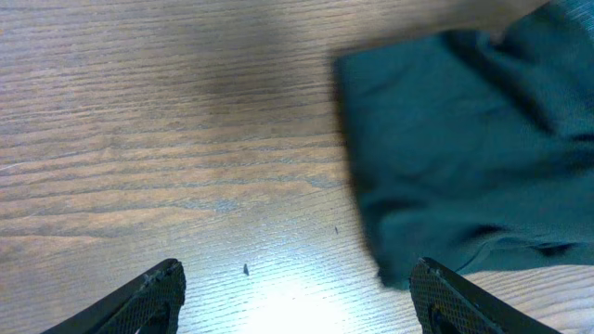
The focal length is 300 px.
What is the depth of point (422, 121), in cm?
26.9
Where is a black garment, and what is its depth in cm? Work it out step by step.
Pixel: (469, 109)
Opposite edges: (464, 32), (492, 269)
Apparent size = √((492 − 464)² + (269 − 32)²) = 239 px
Actual size ≈ 21.9 cm
Depth = focal length × actual size ÷ apparent size = 300 × 21.9 ÷ 239 = 27.5 cm
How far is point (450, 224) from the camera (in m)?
0.257
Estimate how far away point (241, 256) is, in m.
0.244
